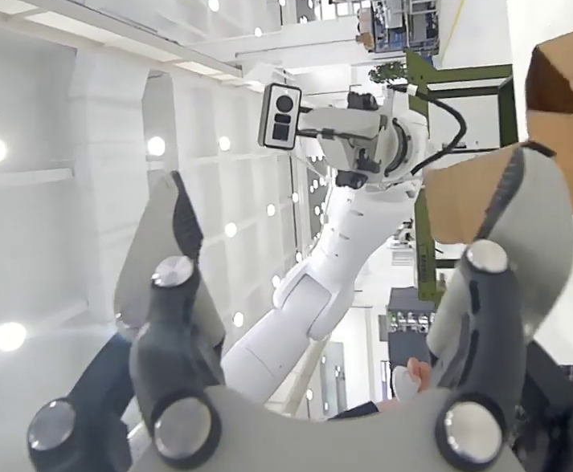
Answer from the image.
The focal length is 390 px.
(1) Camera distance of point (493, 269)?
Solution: 7.9 centimeters
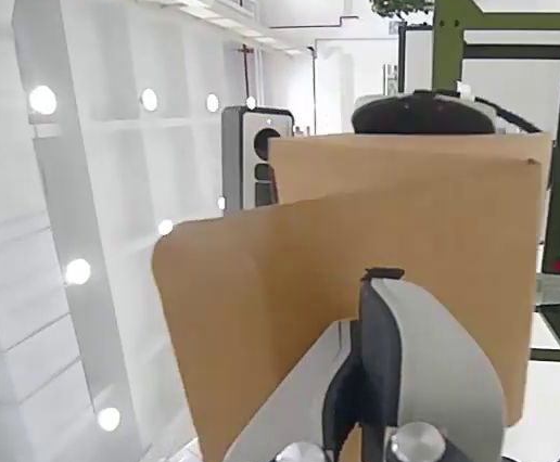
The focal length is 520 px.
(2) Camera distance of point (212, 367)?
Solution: 13.2 centimeters
